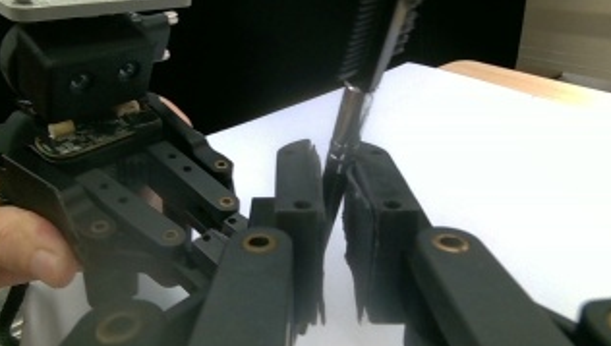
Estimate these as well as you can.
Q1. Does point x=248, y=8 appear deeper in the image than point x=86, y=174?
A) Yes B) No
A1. A

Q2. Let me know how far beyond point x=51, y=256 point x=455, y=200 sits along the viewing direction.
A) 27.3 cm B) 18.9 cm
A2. B

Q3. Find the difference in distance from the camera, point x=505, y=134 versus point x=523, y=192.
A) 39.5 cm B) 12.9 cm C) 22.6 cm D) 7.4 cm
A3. D

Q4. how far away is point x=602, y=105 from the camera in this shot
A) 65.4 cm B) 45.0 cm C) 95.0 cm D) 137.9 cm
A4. B

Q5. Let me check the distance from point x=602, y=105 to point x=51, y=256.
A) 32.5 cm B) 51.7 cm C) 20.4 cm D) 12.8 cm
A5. B

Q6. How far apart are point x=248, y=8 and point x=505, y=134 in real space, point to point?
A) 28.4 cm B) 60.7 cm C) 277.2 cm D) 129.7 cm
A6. B

